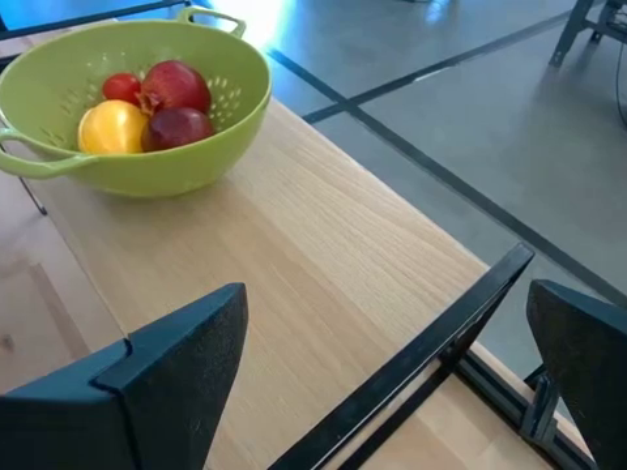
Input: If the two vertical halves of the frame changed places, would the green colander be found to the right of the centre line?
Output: yes
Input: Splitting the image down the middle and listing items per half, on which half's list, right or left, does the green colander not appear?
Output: right
